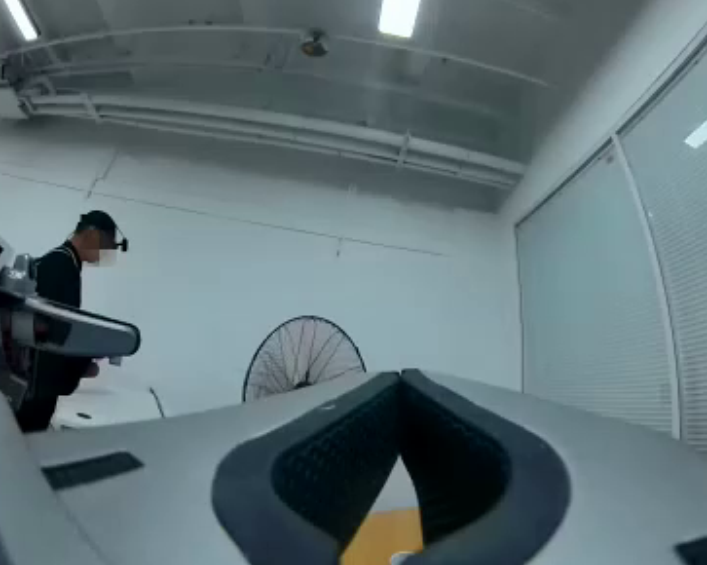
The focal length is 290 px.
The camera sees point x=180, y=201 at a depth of two hundred forty-eight centimetres.
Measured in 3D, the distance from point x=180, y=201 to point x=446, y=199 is two hundred forty-seven centimetres.
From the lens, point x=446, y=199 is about two hundred fifty-five centimetres away.
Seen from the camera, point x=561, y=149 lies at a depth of one hundred fifty centimetres.
